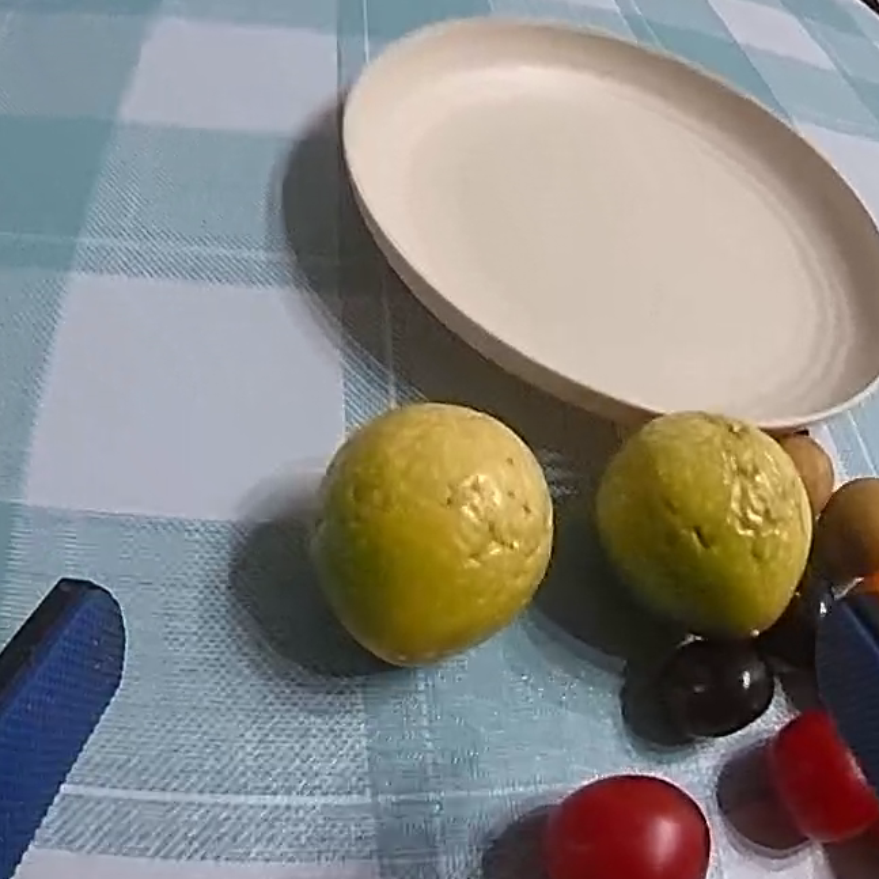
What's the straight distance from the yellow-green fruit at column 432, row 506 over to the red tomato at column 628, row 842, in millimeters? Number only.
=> 72
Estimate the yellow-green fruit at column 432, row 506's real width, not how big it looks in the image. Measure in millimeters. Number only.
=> 47
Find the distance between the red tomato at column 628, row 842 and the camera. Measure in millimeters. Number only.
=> 130
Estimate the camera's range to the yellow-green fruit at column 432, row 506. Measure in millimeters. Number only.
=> 145
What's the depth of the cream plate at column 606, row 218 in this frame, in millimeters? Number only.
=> 281
